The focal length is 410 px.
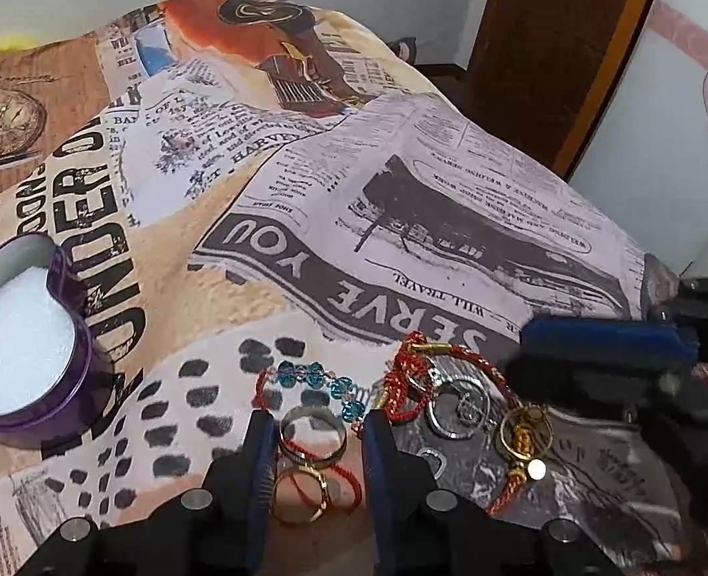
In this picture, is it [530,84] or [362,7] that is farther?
[530,84]

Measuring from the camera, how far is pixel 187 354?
132mm

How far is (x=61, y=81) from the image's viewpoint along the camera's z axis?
40.7 cm

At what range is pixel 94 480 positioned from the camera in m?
0.119

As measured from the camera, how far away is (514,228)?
24.6 cm

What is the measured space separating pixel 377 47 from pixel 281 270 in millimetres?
543

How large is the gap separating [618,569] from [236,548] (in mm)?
75

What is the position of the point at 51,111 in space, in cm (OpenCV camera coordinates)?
(-36.8, -23.2, 36.9)

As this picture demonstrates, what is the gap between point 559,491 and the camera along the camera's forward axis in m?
0.107

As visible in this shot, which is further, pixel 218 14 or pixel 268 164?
pixel 218 14

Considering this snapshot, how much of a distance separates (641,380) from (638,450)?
52 millimetres

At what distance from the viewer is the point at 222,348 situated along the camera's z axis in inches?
5.35

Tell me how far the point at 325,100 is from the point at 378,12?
1.518 m

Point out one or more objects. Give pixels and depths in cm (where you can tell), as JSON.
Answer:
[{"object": "blue bead bracelet", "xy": [313, 373]}, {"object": "metal ring", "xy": [313, 434]}, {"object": "open purple heart-shaped tin", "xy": [9, 350], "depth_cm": 13.2}, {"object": "gold ring", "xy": [296, 494]}, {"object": "bedspread", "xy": [453, 224], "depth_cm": 23.0}, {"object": "gold pendant", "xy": [519, 436], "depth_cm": 12.3}]

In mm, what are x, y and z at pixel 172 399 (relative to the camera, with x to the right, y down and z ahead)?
(-60, 36, 122)

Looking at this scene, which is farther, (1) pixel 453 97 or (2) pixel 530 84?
(1) pixel 453 97

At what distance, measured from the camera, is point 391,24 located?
1581 millimetres

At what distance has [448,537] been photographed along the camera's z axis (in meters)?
0.065
